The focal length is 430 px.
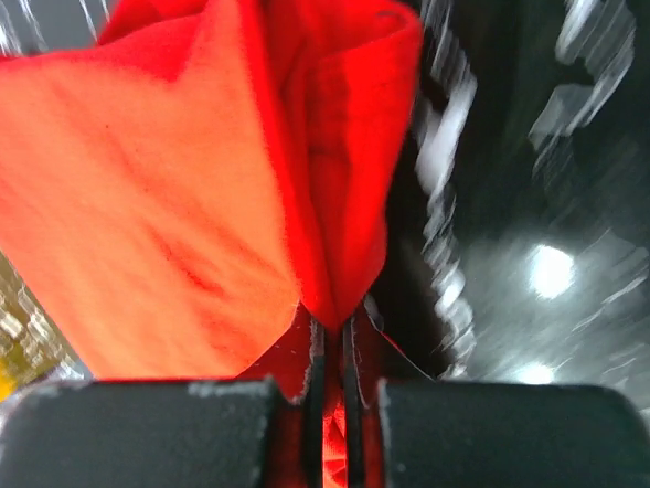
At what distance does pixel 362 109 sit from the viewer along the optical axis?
4.80 inches

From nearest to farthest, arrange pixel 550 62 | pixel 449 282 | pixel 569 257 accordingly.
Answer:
1. pixel 550 62
2. pixel 569 257
3. pixel 449 282

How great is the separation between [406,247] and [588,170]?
6.5cm

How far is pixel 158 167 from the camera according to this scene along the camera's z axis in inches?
6.58

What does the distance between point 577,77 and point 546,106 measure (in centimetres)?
1.0

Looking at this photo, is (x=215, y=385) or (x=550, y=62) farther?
(x=550, y=62)

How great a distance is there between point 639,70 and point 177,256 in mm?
176

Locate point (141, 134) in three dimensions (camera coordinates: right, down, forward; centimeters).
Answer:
(-6.7, -4.0, 16.1)

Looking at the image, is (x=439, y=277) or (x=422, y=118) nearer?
(x=422, y=118)

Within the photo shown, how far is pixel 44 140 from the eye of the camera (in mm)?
191

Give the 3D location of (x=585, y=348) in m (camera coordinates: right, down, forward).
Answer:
(0.091, 0.037, 0.147)

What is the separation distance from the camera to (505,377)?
0.169 meters

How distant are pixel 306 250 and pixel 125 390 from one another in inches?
3.34

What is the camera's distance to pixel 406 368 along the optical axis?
83 mm

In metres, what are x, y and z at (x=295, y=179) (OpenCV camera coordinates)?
(-0.008, -0.018, 0.123)

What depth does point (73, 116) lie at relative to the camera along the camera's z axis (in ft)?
0.566

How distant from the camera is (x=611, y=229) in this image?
0.126 m

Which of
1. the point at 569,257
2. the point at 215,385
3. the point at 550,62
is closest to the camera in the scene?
the point at 215,385

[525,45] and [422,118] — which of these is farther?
[422,118]

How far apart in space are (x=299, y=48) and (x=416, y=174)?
5.6 cm

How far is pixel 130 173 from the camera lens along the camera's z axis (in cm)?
17.7

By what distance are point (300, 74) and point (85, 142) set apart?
4.19 inches

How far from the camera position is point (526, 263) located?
0.143m
